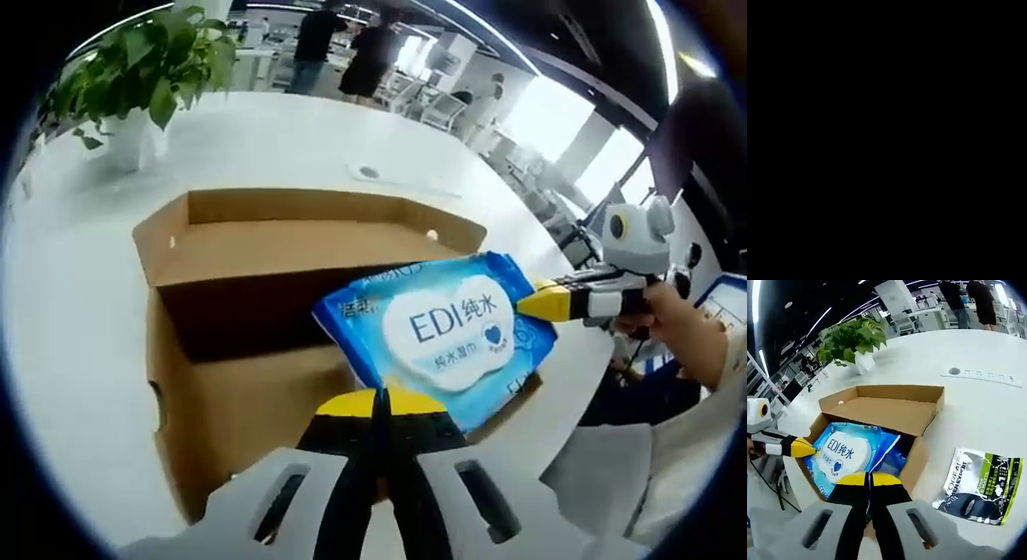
camera range to pixel (942, 494): 15.9 centimeters
closer: the potted plant @ (851, 338) or the pack @ (845, 452): The pack
nearest to cam (pixel (889, 382)|pixel (772, 366)): Pixel (889, 382)
real distance the pack @ (845, 452) to the potted plant @ (851, 338): 50.5 centimeters
depth at pixel (966, 368): 31.8 centimeters
depth to pixel (849, 449): 15.1 centimeters
range to pixel (897, 320): 233.3 centimeters
